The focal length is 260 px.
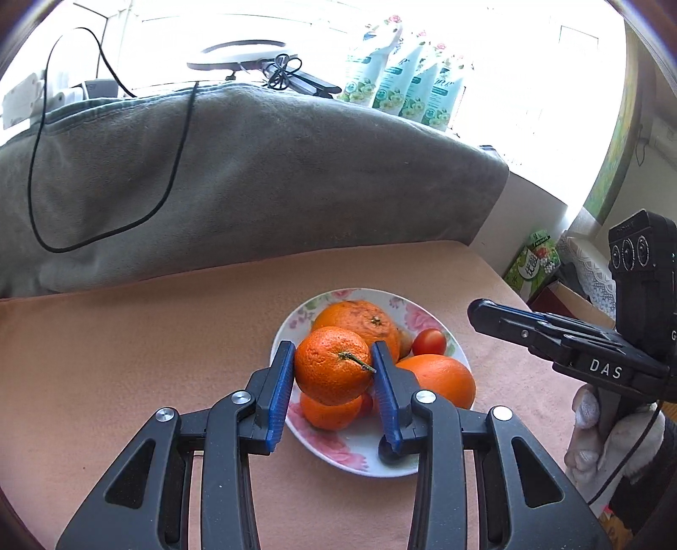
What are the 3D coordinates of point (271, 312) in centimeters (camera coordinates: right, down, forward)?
(-6.2, 3.0, 25.1)

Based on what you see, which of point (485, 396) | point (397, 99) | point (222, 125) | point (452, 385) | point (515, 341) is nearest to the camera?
point (515, 341)

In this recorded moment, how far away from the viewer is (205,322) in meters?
0.223

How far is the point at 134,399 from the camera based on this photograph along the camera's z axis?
0.150 meters

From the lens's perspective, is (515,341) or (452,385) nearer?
(515,341)

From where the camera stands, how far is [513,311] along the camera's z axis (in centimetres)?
13.8

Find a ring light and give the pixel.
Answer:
[240, 53]

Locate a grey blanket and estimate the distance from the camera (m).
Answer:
[253, 178], 0.205 m

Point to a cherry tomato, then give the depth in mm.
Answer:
(428, 342), 218 mm

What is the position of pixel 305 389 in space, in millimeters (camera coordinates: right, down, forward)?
(-12, 48, 107)

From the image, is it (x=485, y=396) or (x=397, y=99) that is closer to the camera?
(x=485, y=396)

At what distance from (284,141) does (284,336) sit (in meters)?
0.165

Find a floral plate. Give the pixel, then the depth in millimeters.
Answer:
(321, 440), 152 millimeters

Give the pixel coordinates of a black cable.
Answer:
(30,179)

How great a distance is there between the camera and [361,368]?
0.106 m

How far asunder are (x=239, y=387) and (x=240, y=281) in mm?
118

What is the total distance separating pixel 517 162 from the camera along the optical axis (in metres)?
1.444

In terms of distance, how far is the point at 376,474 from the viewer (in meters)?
0.132

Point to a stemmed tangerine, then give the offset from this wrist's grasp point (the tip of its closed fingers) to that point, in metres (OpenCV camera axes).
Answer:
(332, 368), offset (0.000, 0.001, -0.027)

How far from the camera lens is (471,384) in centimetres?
16.0

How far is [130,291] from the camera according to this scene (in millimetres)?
217

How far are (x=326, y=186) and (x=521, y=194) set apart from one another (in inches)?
19.62

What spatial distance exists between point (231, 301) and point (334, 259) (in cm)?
13.6
